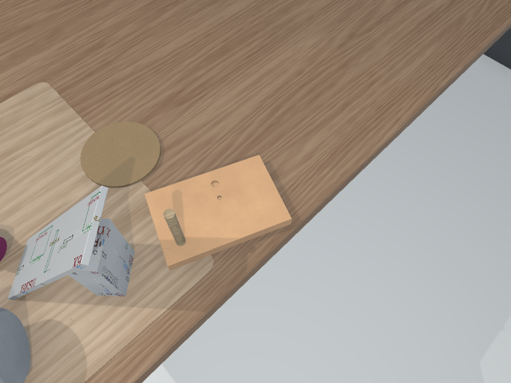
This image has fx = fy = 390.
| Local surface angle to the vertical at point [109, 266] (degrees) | 0 |
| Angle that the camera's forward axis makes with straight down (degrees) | 29 |
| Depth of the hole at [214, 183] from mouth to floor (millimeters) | 4 |
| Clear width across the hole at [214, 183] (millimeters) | 9 |
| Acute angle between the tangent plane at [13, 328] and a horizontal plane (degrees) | 90 |
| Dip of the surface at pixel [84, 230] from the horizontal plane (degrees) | 46 |
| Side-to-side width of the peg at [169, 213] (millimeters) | 10 |
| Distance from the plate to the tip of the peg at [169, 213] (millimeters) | 69 |
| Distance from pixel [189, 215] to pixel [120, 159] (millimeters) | 125 |
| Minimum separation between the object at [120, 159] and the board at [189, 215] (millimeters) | 27 |
